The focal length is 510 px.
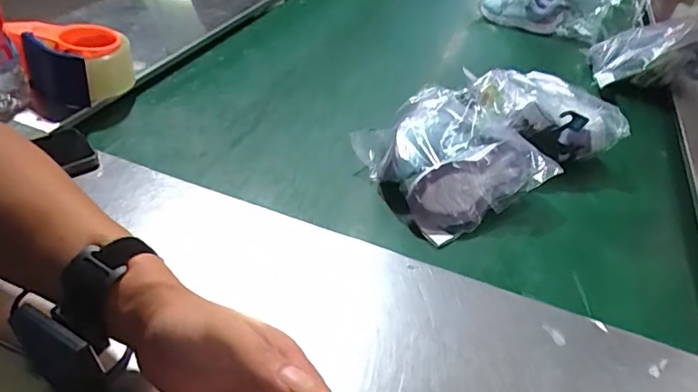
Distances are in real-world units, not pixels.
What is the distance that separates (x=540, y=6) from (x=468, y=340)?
984 mm

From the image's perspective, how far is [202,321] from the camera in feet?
0.999

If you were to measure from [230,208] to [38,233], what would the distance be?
9.11 inches

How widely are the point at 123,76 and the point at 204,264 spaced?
282 millimetres

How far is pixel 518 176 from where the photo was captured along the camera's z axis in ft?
2.104

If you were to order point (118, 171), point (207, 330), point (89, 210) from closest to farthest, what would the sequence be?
point (207, 330) → point (89, 210) → point (118, 171)

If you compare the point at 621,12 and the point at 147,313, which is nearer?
the point at 147,313

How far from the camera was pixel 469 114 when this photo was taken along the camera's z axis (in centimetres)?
66.1

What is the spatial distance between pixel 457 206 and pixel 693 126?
784 mm

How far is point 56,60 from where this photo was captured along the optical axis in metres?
0.618

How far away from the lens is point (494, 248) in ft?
1.927

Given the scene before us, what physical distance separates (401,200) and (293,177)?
0.145 m

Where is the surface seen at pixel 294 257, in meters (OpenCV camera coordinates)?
(-0.058, 0.066, 0.544)

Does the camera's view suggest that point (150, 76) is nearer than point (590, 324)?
No

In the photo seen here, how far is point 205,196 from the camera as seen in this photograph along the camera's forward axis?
564mm

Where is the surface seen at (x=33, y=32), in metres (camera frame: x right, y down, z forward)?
(-0.405, -0.209, 0.656)

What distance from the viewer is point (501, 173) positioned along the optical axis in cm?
63.3

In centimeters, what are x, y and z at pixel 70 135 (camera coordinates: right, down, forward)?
(-32.4, -7.1, 59.3)

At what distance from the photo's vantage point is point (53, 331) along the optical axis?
13.00 inches

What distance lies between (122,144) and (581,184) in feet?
2.101

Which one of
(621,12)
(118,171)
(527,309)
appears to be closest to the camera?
(527,309)

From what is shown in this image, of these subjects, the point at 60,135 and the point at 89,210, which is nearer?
the point at 89,210

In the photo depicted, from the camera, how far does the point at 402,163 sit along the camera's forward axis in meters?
0.616
